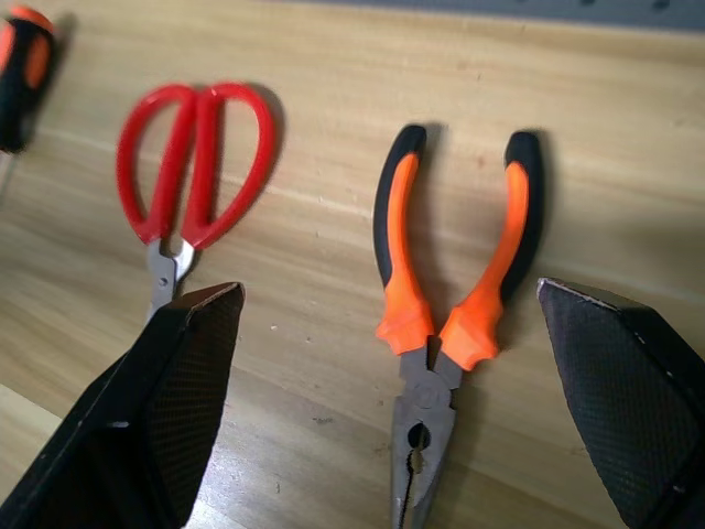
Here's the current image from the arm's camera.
Give me the depth of the pliers. In millimetres, please. No need to be exact. It may not be in the frame, in which case answer not visible.

151 millimeters

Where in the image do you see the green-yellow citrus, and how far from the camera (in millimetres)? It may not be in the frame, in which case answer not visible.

not visible

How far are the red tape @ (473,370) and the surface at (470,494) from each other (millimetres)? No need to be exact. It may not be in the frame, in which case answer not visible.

not visible

